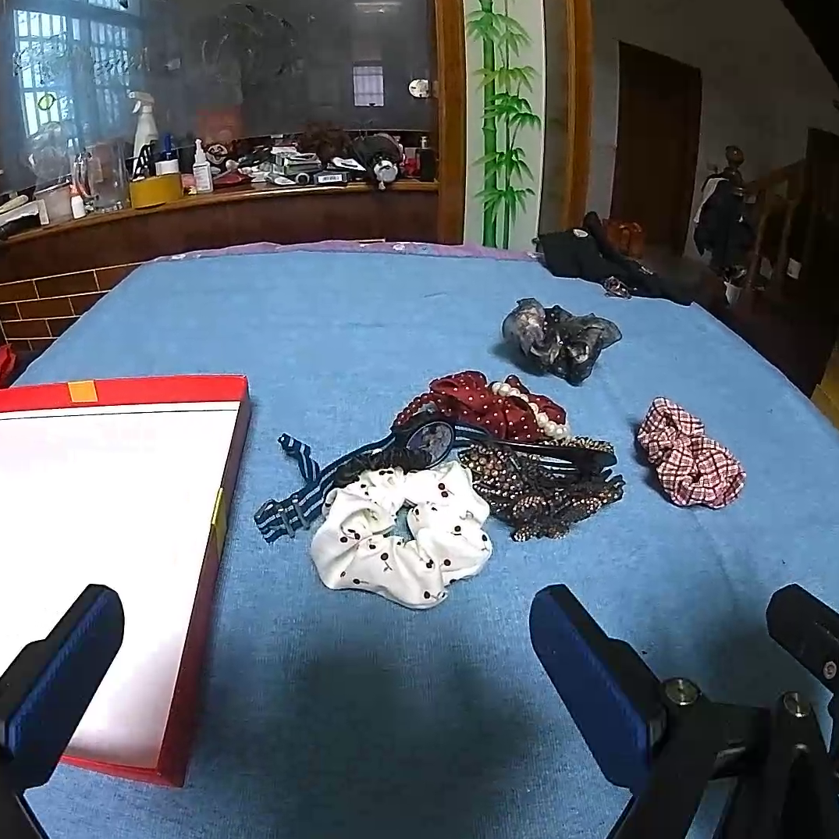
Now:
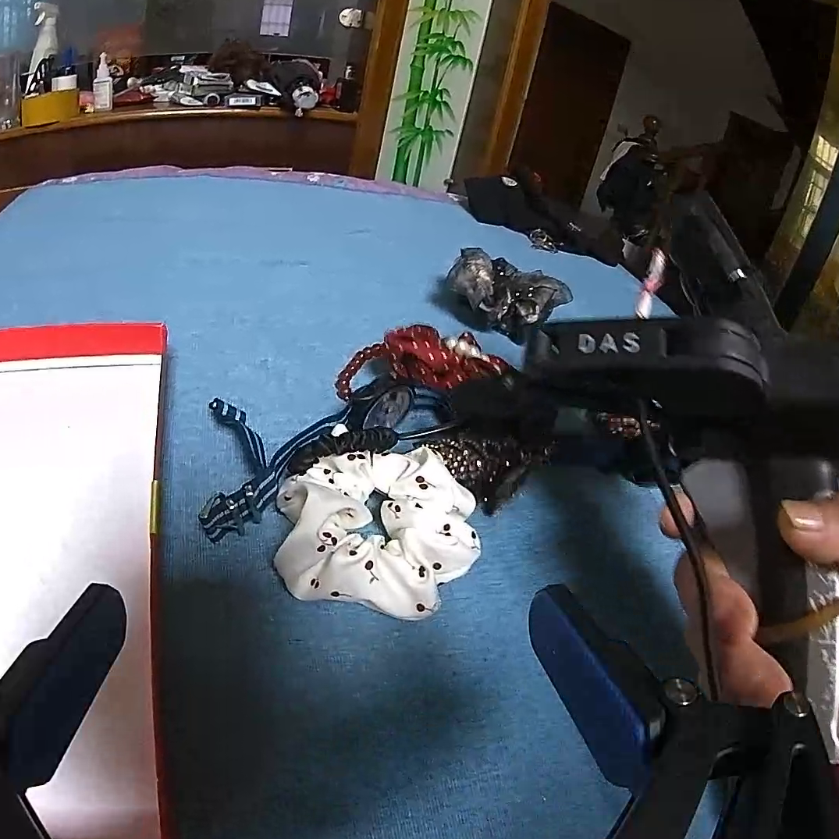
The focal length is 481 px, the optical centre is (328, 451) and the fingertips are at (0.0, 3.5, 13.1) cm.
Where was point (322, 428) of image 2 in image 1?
[365, 453]
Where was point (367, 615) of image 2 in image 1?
[385, 605]
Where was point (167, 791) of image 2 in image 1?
[185, 726]
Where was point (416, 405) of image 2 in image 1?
[460, 441]
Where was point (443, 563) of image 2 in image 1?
[453, 560]
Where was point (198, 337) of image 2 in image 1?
[279, 389]
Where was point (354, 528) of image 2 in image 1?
[380, 530]
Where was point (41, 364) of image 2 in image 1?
[146, 408]
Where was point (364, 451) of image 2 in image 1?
[394, 468]
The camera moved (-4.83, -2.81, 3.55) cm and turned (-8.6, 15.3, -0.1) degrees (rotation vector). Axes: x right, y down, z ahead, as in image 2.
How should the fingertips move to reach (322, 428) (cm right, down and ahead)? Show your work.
Match in image 1: (365, 453)
Lens distortion: small
Corrected for the turn = (365, 453) rotated by (8.6, -15.3, 0.1) degrees = (235, 379)
Disparity in x = 235 - 322 = -87 px
Pixels from centre = 235 - 328 = -93 px
Depth = (focal length * move right - pixels from centre * move ahead) / disparity = (481 * (-4.83) - (-93) * 3.55) / (-87) = (-2323.23 - (-330.15)) / (-87) = -1993.08 / (-87) = 22.9 cm
Right of the camera = (x - centre x) * depth / focal length = (322 - 328) * 22.9 / 481 = -0.3 cm
Down from the camera = (y - centre y) * depth / focal length = (428 - 451) * 22.9 / 481 = -1.1 cm
From the fingertips = (right, down, depth) - fingertips = (-0.3, -1.1, 22.9) - (0.0, 3.5, 13.1) = (-0.3, -4.6, 9.8) cm
Is that point where the fingertips would close? no
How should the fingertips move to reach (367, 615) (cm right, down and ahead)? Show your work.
Match in image 1: (385, 605)
Lens distortion: small
Corrected for the turn = (385, 605) rotated by (8.6, -15.3, 0.1) degrees = (256, 529)
Disparity in x = 256 - 367 = -111 px
Pixels from centre = 256 - 328 = -72 px
Depth = (focal length * move right - pixels from centre * move ahead) / disparity = (481 * (-4.83) - (-72) * 3.55) / (-111) = (-2323.23 - (-255.6)) / (-111) = -2067.63 / (-111) = 18.6 cm
Right of the camera: about 1.6 cm
Down from the camera: about 6.6 cm
From the fingertips = (right, down, depth) - fingertips = (1.6, 6.6, 18.6) - (0.0, 3.5, 13.1) = (1.6, 3.1, 5.5) cm
Is that point where the fingertips would close? no
